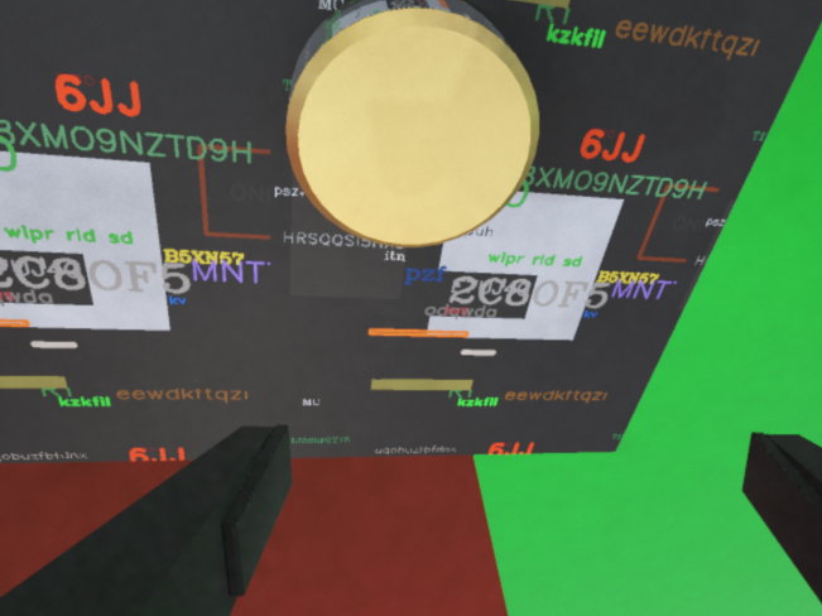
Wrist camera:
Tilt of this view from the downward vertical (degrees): 39
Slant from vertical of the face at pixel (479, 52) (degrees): 89
